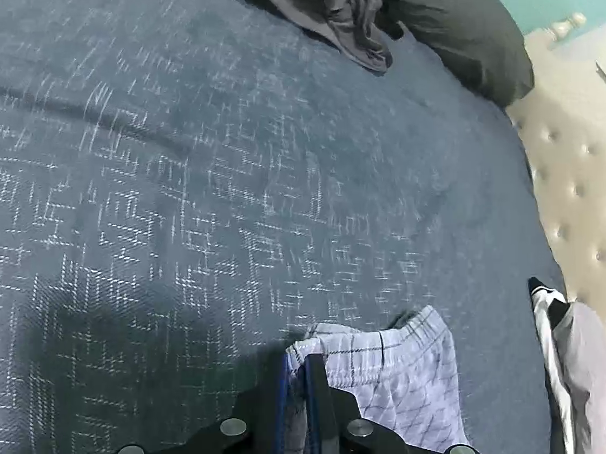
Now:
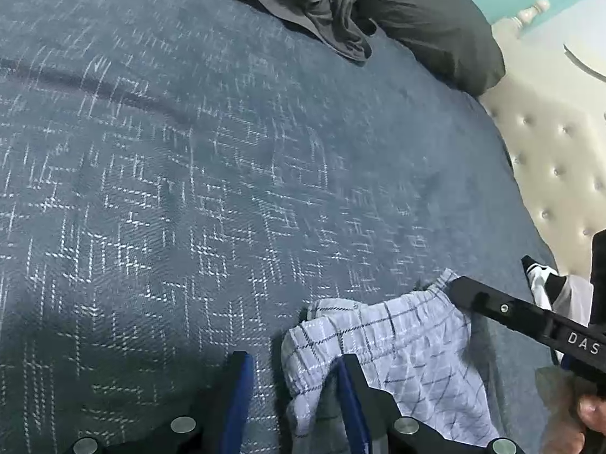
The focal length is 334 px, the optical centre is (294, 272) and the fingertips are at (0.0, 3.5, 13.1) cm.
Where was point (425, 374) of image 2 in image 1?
[401, 404]
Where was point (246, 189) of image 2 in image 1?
[235, 222]
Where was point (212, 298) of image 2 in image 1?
[192, 327]
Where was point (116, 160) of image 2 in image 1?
[112, 197]
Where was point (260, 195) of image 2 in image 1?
[248, 227]
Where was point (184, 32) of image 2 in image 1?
[191, 48]
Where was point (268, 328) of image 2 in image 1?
[241, 354]
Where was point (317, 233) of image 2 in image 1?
[301, 264]
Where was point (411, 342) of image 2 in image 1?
[392, 376]
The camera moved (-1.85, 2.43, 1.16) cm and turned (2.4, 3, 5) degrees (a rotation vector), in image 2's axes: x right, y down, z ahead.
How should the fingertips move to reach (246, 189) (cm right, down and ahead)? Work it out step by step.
Same point in image 1: (235, 222)
Lens distortion: small
Corrected for the turn = (235, 222) rotated by (-2.4, -3, -5) degrees = (214, 242)
Disparity in y = 242 - 189 = 53 px
Pixels from centre = 242 - 272 = -30 px
Depth = (focal length * move down - pixels from centre * move ahead) / disparity = (334 * 2.43 - (-30) * 1.16) / 53 = (811.62 - (-34.8)) / 53 = 846.42 / 53 = 16.0 cm
Right of the camera: about -2.4 cm
Down from the camera: about -4.1 cm
From the fingertips = (right, down, depth) - fingertips = (-2.4, -4.1, 16.0) - (0.0, 3.5, 13.1) = (-2.4, -7.6, 2.9) cm
Between the fingers? no
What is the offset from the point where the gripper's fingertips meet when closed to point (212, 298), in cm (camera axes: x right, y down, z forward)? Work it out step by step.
Same point in image 1: (192, 327)
Lens distortion: small
Corrected for the turn = (192, 327) rotated by (-2.4, -3, -5) degrees = (178, 352)
Disparity in y = 352 - 298 = 54 px
Pixels from centre = 352 - 272 = 80 px
Depth = (focal length * move down - pixels from centre * move ahead) / disparity = (334 * 2.43 - 80 * 1.16) / 54 = (811.62 - 92.8) / 54 = 718.82 / 54 = 13.3 cm
Right of the camera = (x - centre x) * depth / focal length = (212 - 294) * 13.3 / 334 = -3.3 cm
Down from the camera = (y - centre y) * depth / focal length = (298 - 272) * 13.3 / 334 = 1.0 cm
From the fingertips = (right, down, depth) - fingertips = (-3.3, 1.0, 13.3) - (0.0, 3.5, 13.1) = (-3.3, -2.5, 0.2) cm
Between the fingers? no
